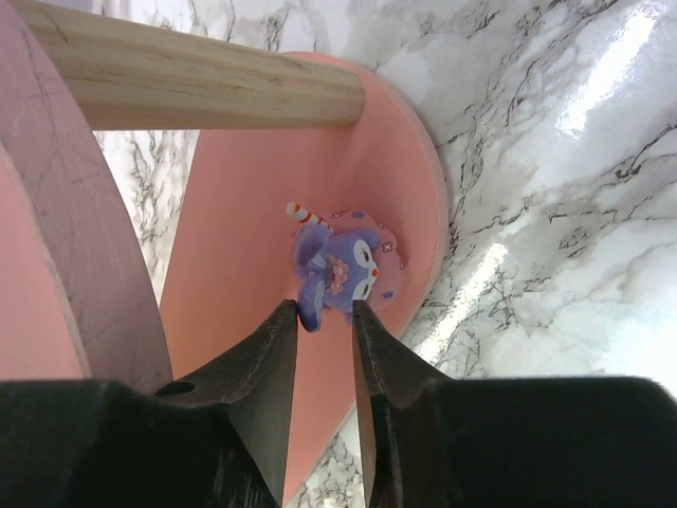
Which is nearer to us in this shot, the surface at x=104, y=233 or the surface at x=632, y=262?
the surface at x=104, y=233

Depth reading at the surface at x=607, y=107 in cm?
roughly 17.8cm

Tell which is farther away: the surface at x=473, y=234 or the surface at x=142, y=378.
the surface at x=473, y=234

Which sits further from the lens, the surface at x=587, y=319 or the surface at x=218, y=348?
the surface at x=218, y=348

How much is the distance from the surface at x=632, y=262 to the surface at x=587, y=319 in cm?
roughly 3.4cm

